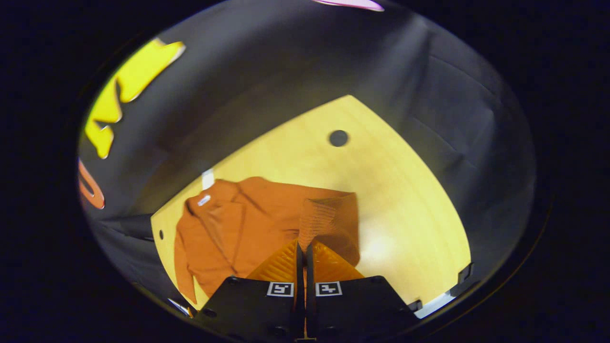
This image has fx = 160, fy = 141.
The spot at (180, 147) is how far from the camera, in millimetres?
about 276 millimetres
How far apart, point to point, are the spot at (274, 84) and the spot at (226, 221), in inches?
about 15.0 inches
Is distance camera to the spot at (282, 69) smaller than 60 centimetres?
yes
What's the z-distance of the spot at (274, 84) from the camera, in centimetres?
about 27.1 centimetres
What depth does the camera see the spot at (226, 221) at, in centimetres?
about 33.0 centimetres
